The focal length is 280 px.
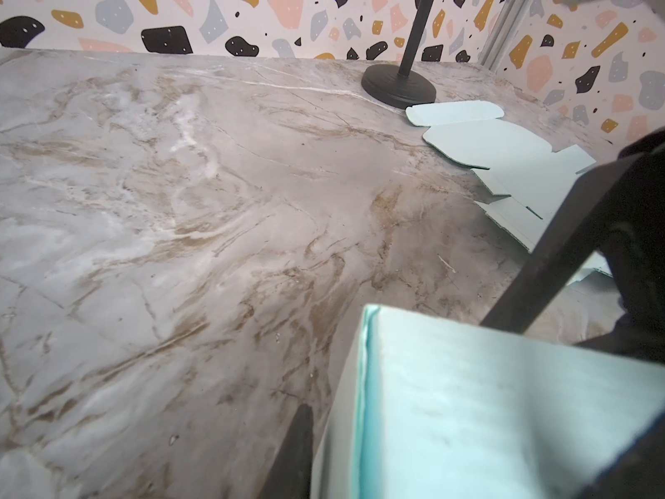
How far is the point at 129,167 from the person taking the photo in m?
0.227

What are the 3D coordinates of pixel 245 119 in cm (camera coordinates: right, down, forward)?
(-9.3, -12.8, 30.6)

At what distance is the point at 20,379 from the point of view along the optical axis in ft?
0.414

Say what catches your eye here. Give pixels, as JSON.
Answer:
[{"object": "folded wall", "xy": [477, 410]}]

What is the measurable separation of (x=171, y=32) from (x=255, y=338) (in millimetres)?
425

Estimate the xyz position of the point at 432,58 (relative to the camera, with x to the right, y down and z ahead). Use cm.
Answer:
(21.2, -37.9, 61.5)

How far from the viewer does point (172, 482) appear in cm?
11.4

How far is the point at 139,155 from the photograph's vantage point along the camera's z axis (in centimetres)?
23.8

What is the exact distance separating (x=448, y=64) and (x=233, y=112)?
0.496 m

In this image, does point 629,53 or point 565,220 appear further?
point 629,53

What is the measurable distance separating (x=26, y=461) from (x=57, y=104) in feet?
0.924

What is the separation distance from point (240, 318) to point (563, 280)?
0.150 meters

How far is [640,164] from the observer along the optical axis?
8.2 centimetres

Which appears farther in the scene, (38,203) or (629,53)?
(629,53)

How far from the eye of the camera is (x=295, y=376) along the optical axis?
15.0cm

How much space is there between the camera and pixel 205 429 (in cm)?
12.7

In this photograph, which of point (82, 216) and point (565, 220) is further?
point (82, 216)

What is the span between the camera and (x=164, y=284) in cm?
16.9
